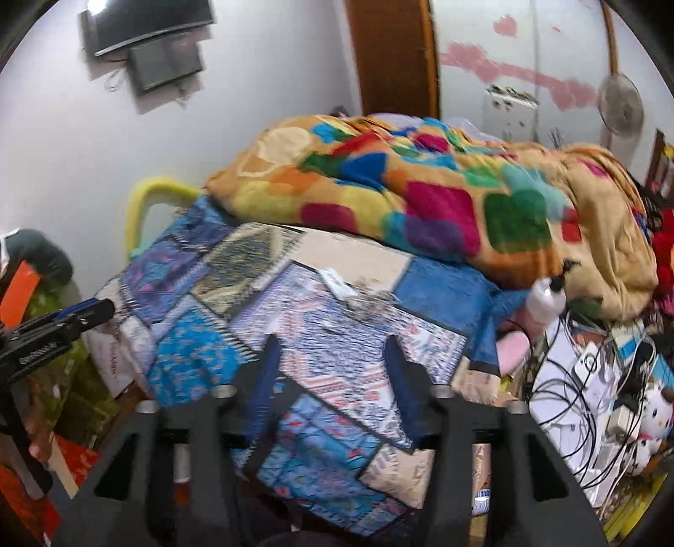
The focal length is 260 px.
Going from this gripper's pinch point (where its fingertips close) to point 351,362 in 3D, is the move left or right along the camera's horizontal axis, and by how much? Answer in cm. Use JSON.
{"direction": "right", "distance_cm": 2.9}

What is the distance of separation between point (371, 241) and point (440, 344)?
0.892ft

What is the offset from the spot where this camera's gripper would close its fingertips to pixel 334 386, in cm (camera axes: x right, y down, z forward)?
(0.6, 9.9, 17.8)

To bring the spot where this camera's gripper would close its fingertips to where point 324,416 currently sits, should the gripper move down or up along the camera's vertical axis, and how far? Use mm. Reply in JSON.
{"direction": "down", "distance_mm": 129}

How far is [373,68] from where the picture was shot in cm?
201.9

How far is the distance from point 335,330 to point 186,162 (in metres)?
1.352

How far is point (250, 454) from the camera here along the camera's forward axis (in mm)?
314

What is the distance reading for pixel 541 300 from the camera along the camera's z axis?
0.313 metres

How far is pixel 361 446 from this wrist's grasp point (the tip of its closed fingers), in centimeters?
19.9

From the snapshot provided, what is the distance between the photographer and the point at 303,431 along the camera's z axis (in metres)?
0.273

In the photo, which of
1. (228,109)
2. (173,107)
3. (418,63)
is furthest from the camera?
(418,63)

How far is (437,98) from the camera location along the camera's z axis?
152.6 centimetres

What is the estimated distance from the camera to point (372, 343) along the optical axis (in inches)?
13.34

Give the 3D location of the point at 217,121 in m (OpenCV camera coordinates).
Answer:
(-0.669, -0.940, 1.248)

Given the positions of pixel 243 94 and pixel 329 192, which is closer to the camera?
pixel 329 192

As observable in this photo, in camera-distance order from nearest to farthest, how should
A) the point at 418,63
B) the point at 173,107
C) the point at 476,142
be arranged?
the point at 476,142, the point at 173,107, the point at 418,63

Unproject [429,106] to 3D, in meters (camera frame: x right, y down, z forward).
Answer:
(0.803, -1.367, 1.623)

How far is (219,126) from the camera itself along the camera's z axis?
1275 millimetres

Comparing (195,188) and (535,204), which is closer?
(535,204)

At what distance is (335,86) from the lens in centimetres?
208.4

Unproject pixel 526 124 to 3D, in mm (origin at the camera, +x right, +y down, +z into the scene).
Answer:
(1210, -946, 1030)

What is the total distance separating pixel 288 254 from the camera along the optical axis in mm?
492

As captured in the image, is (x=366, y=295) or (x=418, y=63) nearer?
(x=366, y=295)

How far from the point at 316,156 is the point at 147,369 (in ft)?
2.246

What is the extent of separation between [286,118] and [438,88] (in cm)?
121.3

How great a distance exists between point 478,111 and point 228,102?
1.740 meters

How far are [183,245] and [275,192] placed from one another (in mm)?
274
